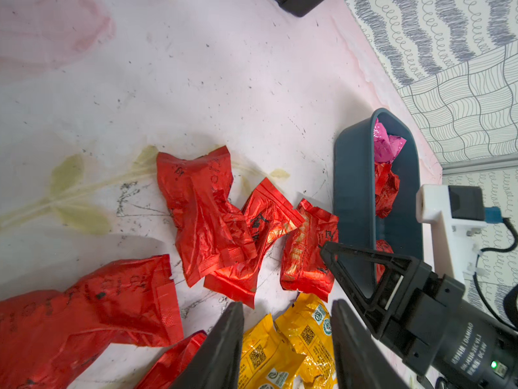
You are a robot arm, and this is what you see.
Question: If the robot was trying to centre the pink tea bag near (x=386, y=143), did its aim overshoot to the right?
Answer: No

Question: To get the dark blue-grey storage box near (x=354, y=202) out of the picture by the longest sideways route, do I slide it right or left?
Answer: Left

